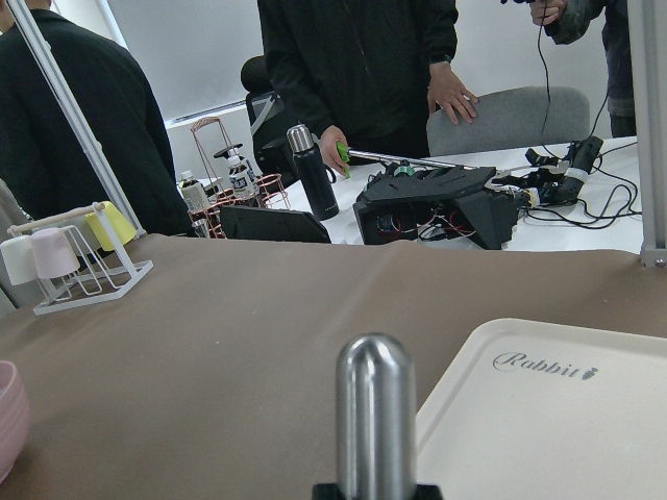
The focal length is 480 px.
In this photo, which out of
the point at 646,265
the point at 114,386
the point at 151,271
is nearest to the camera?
the point at 646,265

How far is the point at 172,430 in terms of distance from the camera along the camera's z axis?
526 millimetres

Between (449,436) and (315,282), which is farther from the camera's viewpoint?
(315,282)

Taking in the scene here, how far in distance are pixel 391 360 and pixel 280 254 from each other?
2.495ft

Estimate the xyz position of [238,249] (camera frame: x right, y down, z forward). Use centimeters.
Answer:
(-19.5, 0.2, 97.0)

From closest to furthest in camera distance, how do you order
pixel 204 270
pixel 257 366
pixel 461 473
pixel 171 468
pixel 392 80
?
pixel 461 473, pixel 171 468, pixel 257 366, pixel 204 270, pixel 392 80

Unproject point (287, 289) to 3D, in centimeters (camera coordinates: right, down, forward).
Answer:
(-7.4, 6.3, 74.2)

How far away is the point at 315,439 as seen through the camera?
1.468ft

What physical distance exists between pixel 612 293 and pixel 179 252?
0.855 metres

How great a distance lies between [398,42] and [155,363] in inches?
45.60

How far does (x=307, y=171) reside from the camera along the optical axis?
1.218 meters

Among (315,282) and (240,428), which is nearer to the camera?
(240,428)

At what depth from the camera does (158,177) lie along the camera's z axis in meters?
1.414

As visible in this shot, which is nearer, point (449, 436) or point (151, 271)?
point (449, 436)

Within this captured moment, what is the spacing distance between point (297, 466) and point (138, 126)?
122.5cm

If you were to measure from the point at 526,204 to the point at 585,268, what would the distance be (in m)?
0.383

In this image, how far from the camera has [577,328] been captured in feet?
1.480

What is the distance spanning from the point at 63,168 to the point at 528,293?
47.20 inches

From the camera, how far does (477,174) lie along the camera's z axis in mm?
852

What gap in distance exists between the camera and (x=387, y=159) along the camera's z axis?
1264 millimetres

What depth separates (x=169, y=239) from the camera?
1189 mm

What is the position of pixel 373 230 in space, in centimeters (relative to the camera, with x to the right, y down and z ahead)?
(7.8, -3.6, 97.3)

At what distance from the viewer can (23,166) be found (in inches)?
47.46
